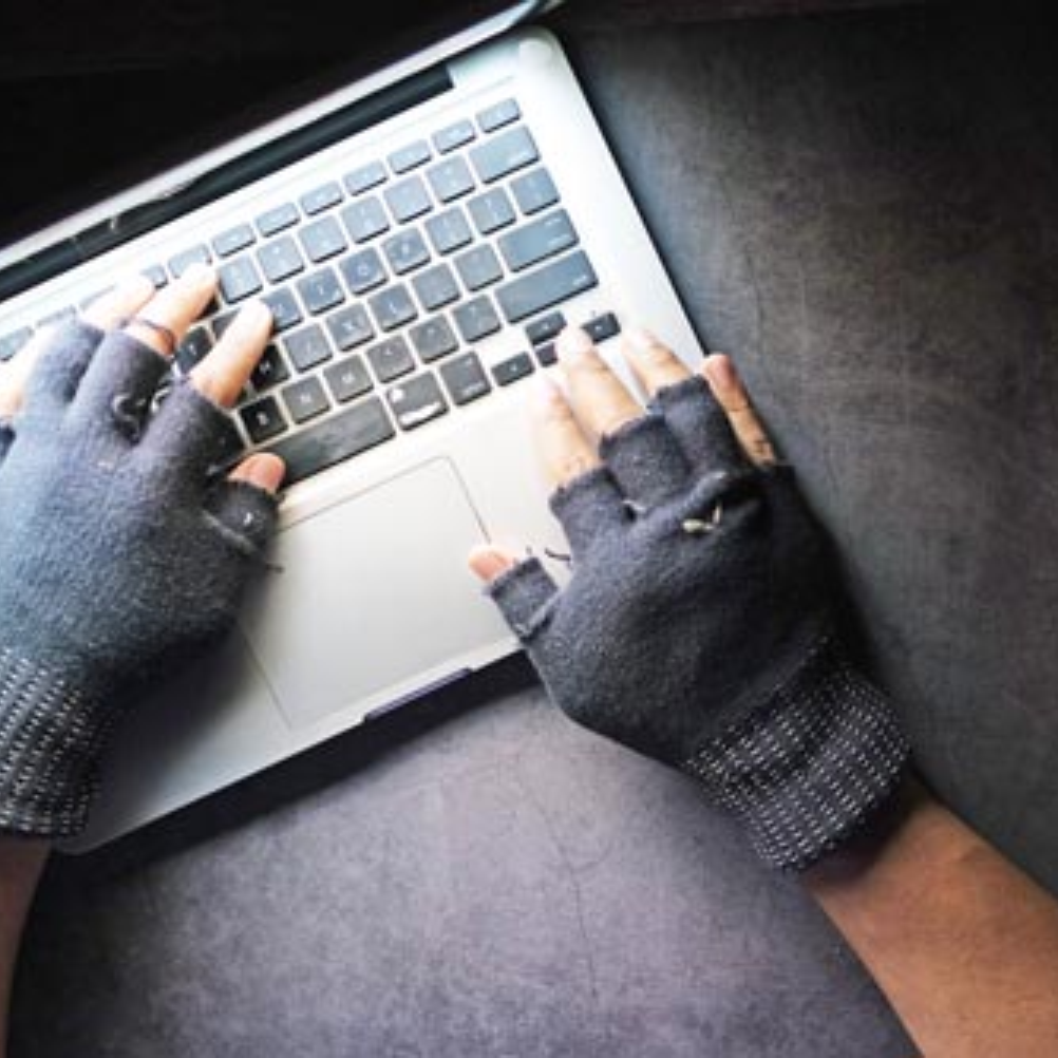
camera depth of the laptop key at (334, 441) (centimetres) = 57.7
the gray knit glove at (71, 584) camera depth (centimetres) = 57.3
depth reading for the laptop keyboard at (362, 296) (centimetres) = 57.3
